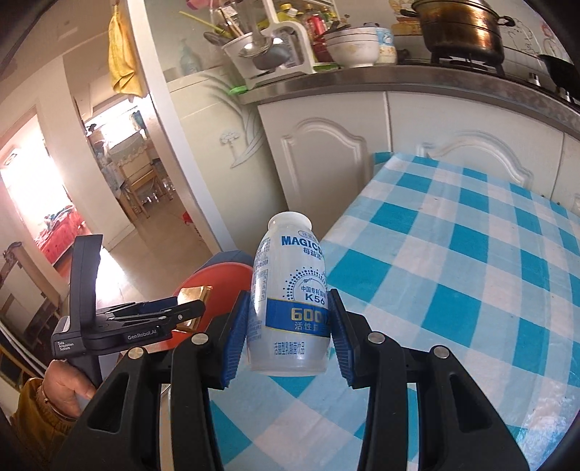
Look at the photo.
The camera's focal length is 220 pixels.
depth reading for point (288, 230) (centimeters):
12.7
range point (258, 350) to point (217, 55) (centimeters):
81.5
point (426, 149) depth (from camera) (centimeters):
39.0
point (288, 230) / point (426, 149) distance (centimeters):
43.6
